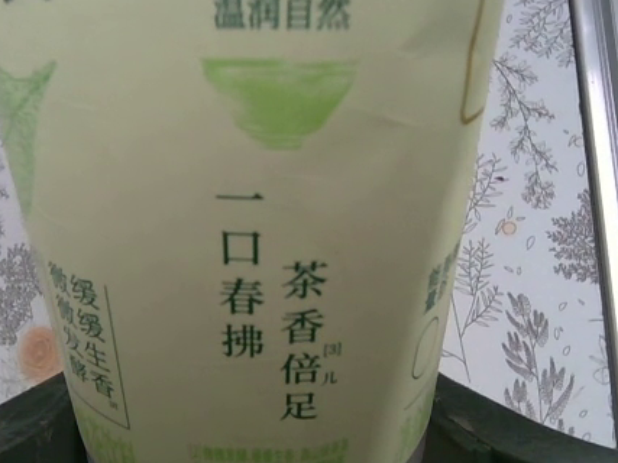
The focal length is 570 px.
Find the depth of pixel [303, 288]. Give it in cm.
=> Approximately 6.0cm.
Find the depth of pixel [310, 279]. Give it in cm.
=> Approximately 6.0cm.
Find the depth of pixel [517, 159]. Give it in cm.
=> Approximately 35.8cm.
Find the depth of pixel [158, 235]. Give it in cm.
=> Approximately 5.7cm.
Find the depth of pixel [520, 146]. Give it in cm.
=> Approximately 35.9cm.
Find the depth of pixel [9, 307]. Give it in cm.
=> Approximately 42.4cm.
